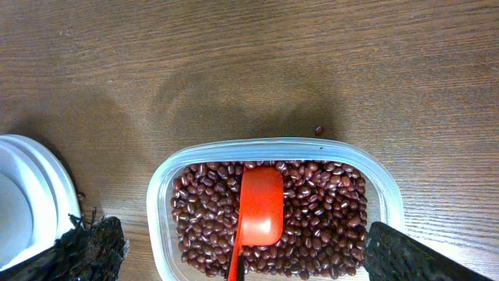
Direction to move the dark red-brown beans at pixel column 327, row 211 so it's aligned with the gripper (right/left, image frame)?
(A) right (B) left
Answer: (B) left
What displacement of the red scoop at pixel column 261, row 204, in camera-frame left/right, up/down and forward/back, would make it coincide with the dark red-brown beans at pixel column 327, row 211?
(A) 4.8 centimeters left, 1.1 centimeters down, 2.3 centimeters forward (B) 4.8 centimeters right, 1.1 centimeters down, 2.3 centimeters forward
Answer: (B) 4.8 centimeters right, 1.1 centimeters down, 2.3 centimeters forward
